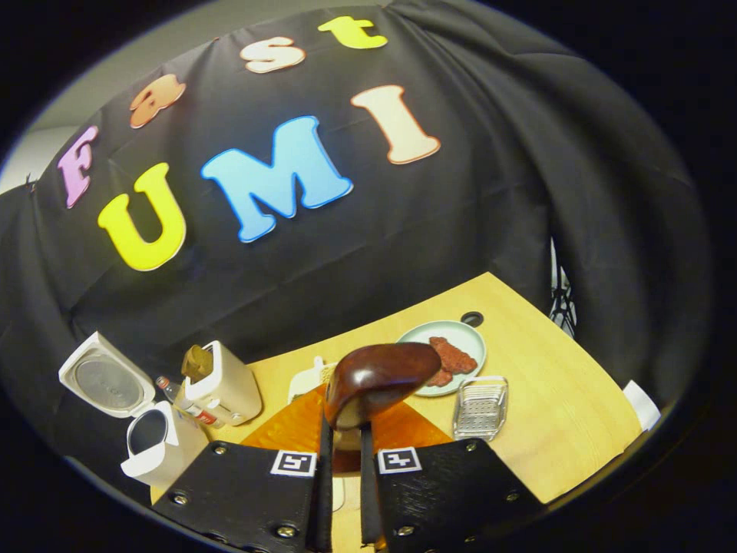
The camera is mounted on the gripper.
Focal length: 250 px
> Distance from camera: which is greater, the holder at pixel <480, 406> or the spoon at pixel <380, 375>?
The holder lies farther out.
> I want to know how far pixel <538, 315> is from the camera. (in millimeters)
Roughly 470mm from the viewpoint.
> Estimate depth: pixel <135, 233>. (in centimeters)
The camera is 46.9cm from pixel <135, 233>.
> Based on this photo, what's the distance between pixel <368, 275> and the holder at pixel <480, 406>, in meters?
Approximately 0.497m.
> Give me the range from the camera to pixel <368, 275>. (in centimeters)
It's roughly 71.1cm from the lens.
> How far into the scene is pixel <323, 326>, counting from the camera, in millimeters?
Pixel <323, 326> sits about 746mm away.
